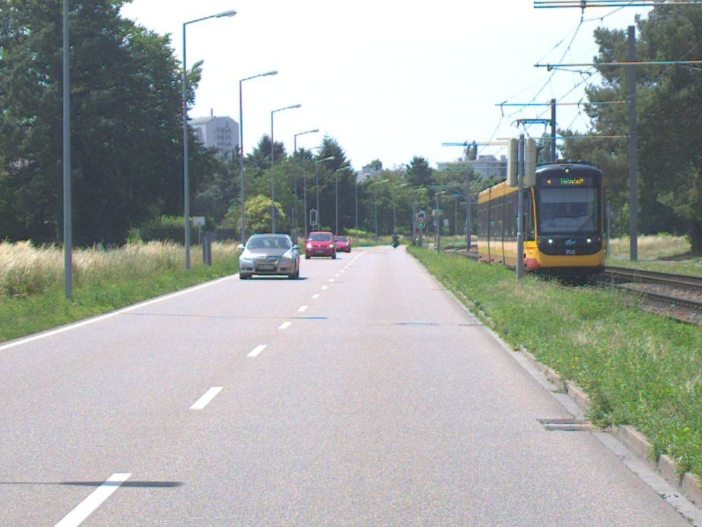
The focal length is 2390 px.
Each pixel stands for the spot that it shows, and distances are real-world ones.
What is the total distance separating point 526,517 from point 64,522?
2531 millimetres

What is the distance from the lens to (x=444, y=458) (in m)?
16.7

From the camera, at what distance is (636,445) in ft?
57.9

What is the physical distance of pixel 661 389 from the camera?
1926cm

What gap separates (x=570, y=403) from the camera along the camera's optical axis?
863 inches

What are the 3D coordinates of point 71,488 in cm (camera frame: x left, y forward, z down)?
(171, 1464, 137)

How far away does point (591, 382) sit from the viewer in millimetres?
23726

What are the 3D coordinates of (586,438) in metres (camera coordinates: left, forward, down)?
(-1.82, 18.37, 1.34)

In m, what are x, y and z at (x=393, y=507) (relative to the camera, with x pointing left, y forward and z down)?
(-0.24, 13.61, 1.38)

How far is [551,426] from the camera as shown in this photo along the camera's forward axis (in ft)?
63.3

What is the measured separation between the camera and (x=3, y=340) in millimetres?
32939

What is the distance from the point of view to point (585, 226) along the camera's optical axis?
71.3 meters

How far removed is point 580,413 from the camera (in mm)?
20671
